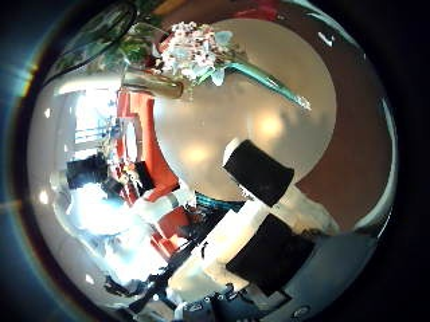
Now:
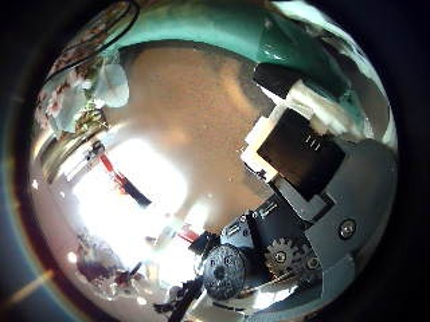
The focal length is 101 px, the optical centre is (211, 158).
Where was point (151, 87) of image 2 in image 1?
[235, 84]
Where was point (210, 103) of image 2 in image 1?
[254, 93]
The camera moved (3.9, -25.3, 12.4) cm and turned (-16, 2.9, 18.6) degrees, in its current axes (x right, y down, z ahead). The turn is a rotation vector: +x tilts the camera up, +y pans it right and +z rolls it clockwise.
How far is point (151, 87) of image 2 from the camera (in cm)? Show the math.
Match in image 1: (235, 84)
Lens distortion: too large to triangulate
Depth by eye ≈ 8.8 cm
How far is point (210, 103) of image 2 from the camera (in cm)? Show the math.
Match in image 1: (254, 93)
Lens distortion: too large to triangulate
Depth by eye ≈ 7.9 cm
